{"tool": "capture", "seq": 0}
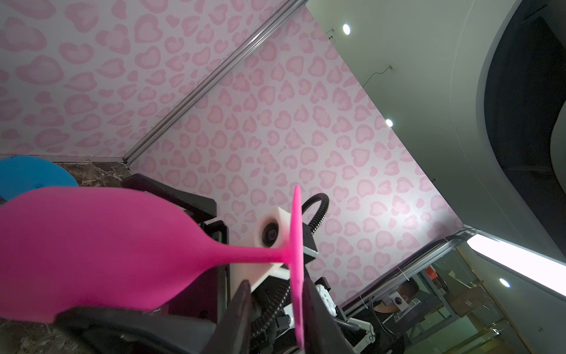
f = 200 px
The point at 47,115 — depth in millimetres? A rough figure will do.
498 mm
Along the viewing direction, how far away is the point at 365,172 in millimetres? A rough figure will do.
793 mm
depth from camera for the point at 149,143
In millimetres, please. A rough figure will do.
843 mm
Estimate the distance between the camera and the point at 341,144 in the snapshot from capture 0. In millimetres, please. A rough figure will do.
797 mm
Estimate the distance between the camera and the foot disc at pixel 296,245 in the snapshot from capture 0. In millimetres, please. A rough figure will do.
107 mm
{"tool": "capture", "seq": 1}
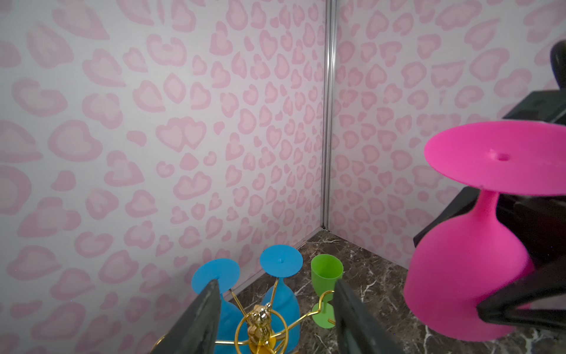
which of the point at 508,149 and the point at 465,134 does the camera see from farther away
the point at 465,134
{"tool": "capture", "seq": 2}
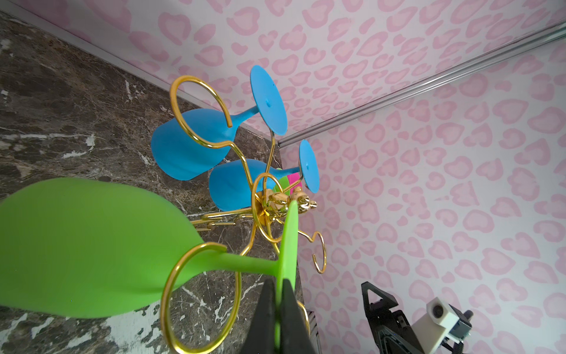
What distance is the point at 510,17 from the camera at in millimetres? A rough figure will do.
519 mm
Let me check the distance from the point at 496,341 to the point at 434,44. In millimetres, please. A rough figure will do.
835 mm
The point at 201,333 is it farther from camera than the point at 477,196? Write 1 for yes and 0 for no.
0
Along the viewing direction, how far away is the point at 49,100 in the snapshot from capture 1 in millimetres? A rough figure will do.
338 mm
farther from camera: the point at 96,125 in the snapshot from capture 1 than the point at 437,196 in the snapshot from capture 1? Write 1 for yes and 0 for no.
0
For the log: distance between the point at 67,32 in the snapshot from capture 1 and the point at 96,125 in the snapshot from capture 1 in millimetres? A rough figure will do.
147 mm
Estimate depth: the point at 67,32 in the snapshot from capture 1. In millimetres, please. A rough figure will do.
340 mm
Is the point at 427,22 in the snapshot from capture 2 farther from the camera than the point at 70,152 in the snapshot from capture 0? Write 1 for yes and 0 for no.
0
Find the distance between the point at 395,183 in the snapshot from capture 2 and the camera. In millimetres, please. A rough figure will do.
757 mm
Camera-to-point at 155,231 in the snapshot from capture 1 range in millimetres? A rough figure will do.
488 mm
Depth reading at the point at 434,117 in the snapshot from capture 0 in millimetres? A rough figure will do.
2078 mm
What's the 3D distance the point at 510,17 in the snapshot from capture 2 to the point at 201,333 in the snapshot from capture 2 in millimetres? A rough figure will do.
1043 mm
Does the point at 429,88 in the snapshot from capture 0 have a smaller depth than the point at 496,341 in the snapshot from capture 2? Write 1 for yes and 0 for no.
0
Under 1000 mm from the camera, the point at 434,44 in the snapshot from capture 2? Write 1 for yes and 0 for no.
1
